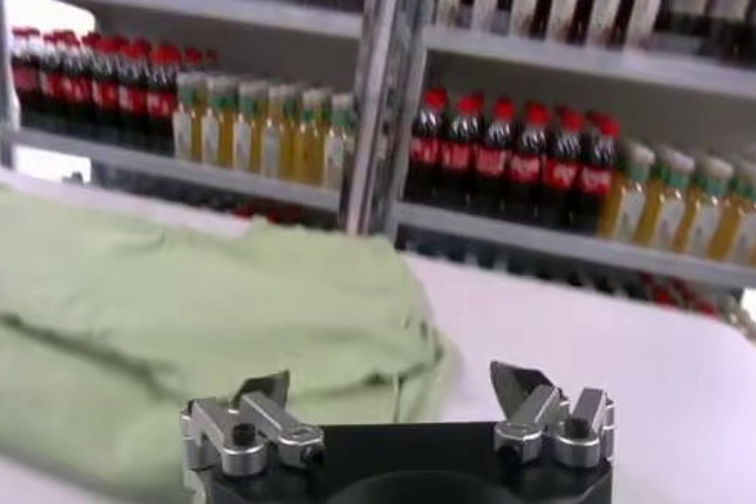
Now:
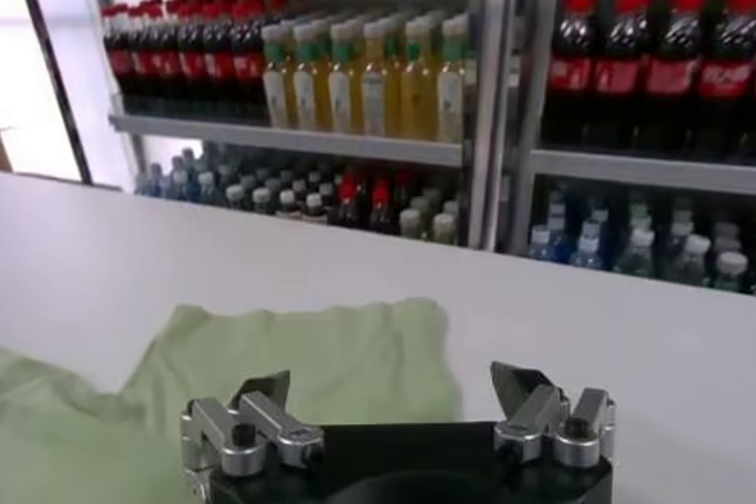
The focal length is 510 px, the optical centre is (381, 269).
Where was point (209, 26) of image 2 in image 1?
[126, 65]
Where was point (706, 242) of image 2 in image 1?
hidden
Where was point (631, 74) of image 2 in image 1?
[465, 156]
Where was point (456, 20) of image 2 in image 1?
[342, 98]
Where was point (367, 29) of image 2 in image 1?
[271, 91]
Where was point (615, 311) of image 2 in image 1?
[434, 280]
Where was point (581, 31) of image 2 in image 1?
[434, 121]
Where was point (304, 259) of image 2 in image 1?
[231, 238]
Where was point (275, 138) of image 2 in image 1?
[175, 168]
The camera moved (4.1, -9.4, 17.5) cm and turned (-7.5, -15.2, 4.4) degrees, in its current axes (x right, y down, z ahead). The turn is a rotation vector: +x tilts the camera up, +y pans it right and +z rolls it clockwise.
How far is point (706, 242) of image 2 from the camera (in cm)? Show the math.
In image 1: hidden, so can't triangulate
Depth by eye ~ 80.8 cm
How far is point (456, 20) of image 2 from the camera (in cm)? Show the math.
In image 1: (342, 98)
Lens distortion: small
With the camera's turn undone = (342, 98) rotated by (7.5, 15.2, -4.4) degrees = (463, 15)
Parallax in x = 463 - 456 = 7 px, too small to triangulate
Depth by eye ~ 84.2 cm
